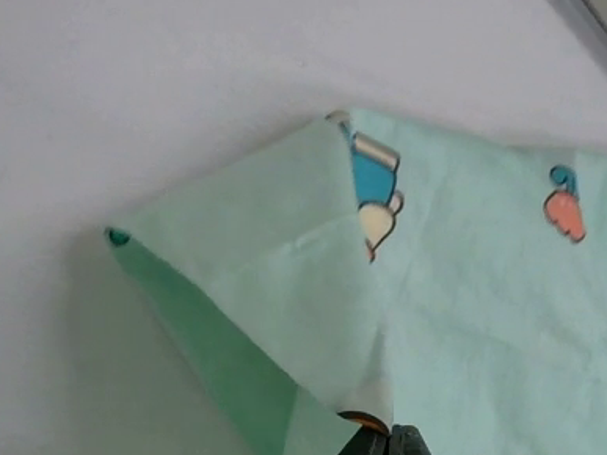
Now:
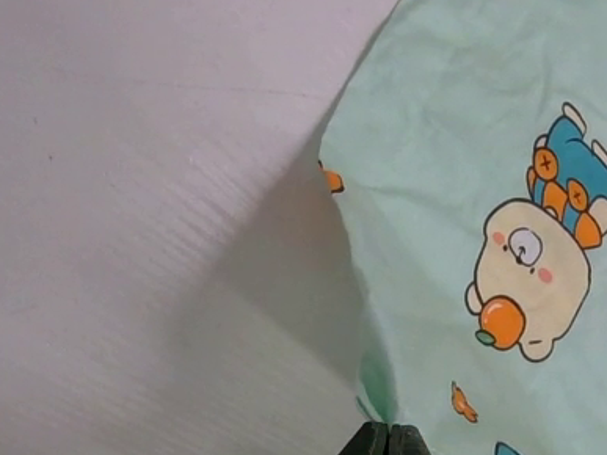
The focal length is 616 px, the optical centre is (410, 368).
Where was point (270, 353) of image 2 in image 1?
out of view
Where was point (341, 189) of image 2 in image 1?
out of view
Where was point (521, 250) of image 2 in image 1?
out of view
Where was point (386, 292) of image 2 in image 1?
out of view
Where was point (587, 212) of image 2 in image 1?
out of view
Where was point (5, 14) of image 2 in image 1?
out of view
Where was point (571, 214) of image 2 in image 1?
out of view
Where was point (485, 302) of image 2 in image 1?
out of view
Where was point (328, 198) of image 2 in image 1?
out of view
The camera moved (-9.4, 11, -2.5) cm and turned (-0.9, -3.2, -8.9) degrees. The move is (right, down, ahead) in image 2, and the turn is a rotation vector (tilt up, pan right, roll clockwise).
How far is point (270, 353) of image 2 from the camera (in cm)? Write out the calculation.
Match in image 1: out of view, so can't triangulate
Depth ≈ 21.2 cm
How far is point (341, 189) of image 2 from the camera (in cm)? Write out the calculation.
Match in image 1: out of view, so can't triangulate
Depth ≈ 21.8 cm
